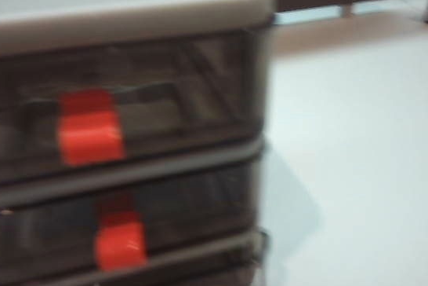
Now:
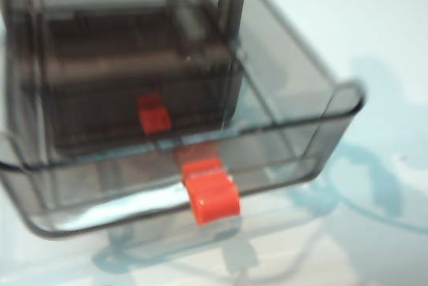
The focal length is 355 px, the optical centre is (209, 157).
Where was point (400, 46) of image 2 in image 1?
[420, 139]
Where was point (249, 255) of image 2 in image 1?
out of view
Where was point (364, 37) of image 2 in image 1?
[374, 133]
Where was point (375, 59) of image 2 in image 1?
[395, 163]
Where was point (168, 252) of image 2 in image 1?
out of view
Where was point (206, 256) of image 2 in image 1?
out of view
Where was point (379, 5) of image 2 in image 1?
[382, 87]
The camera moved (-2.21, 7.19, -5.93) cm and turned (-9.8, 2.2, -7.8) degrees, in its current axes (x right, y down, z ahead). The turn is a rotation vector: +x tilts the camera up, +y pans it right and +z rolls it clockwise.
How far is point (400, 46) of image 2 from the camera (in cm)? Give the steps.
Same point in image 1: (420, 139)
Lens distortion: small
With the camera's turn undone = (420, 139) rotated by (9.8, -2.2, 7.8) degrees = (410, 106)
Shift in y = 106 - 46 = 60 px
Pixels from centre = 106 - 157 = -51 px
Depth = (focal length * move down - pixels from centre * move ahead) / shift = (355 * 7.19 - (-51) * (-5.93)) / 60 = (2552.45 - 302.43) / 60 = 2250.02 / 60 = 37.5 cm
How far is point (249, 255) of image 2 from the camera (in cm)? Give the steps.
Same point in image 1: out of view, so can't triangulate
Depth ~ 19.7 cm
